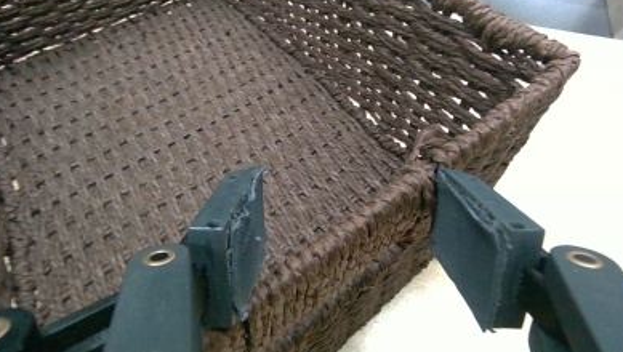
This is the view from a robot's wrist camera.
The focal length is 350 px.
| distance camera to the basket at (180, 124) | 279 mm |
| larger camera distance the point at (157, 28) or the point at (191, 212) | The point at (157, 28) |
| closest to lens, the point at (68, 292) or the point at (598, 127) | The point at (68, 292) |
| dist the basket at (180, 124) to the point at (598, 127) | 331 mm |
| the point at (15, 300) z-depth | 203 mm |
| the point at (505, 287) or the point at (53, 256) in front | The point at (505, 287) |
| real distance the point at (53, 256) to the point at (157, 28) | 239 mm |
